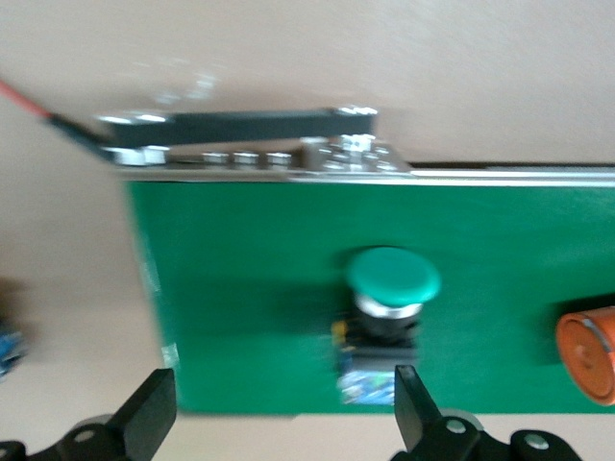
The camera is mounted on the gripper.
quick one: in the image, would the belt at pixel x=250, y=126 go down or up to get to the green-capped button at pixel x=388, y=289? down
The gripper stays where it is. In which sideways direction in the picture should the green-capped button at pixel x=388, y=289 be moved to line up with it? left
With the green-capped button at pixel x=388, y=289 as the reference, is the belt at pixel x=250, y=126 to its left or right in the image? left
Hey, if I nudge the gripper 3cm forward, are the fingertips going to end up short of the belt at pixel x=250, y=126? no
